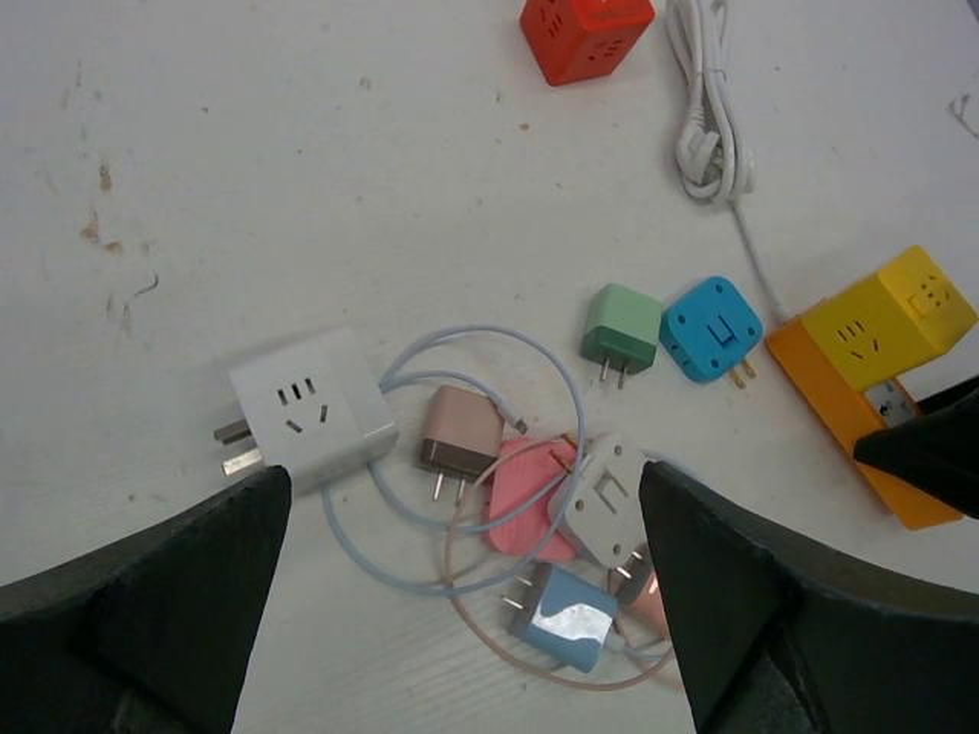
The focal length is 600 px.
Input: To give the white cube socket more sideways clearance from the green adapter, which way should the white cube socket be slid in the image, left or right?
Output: left
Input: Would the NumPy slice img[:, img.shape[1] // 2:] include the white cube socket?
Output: no
